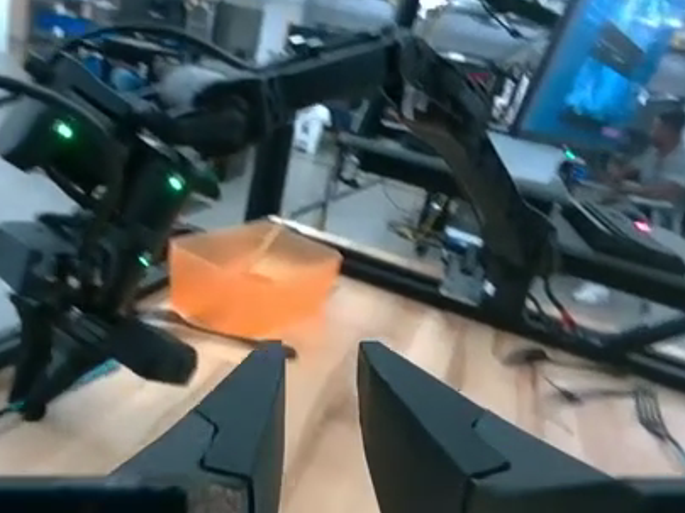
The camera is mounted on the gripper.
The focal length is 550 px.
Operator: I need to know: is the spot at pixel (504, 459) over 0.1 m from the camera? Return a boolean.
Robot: False
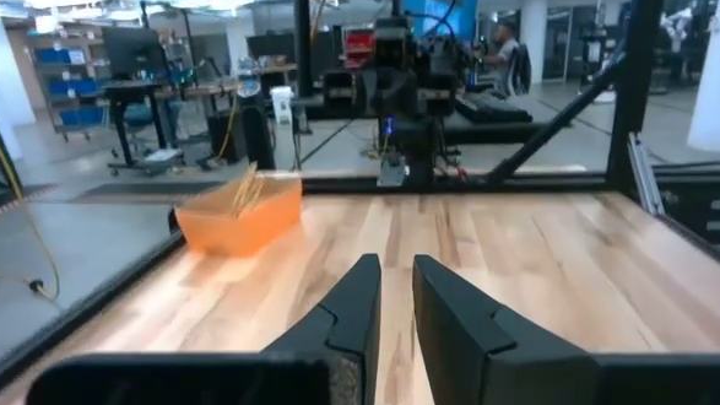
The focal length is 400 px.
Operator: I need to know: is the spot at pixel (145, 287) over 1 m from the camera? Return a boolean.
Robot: False
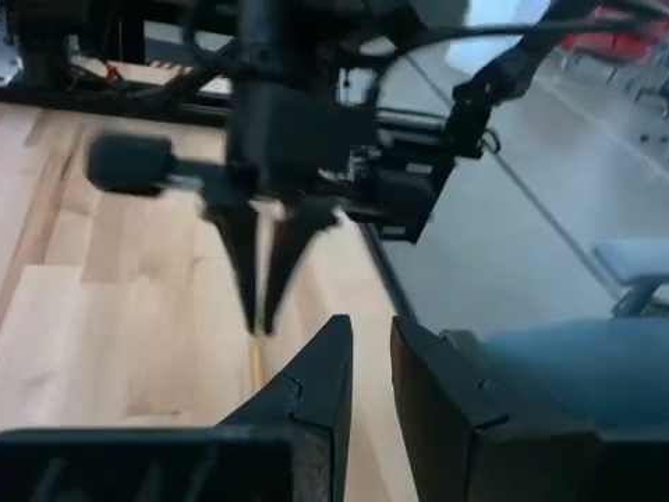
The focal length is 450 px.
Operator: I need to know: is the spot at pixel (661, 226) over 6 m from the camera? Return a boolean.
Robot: False
